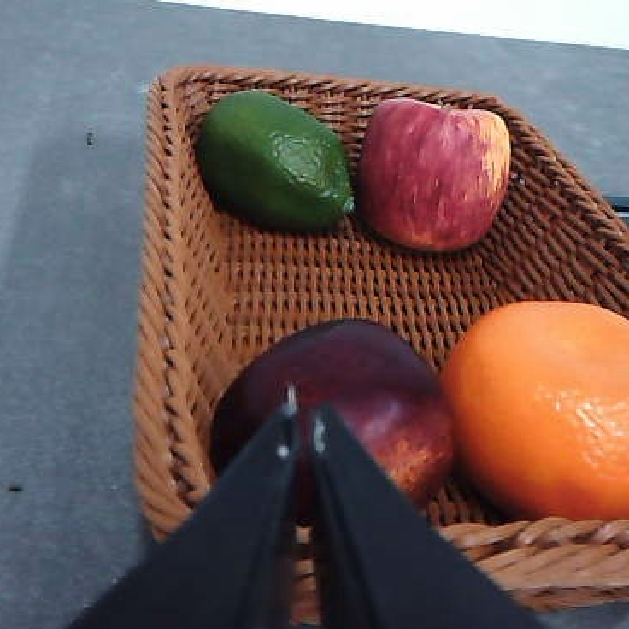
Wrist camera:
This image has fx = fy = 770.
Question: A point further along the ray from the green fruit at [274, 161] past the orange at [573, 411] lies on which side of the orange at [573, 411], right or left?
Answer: right

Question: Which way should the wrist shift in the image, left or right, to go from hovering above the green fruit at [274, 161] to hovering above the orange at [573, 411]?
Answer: right

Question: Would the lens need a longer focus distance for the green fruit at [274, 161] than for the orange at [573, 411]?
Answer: yes

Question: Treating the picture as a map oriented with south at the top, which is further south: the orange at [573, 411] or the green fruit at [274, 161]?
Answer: the green fruit

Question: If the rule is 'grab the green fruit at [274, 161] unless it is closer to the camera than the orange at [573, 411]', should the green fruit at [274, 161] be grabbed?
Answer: yes

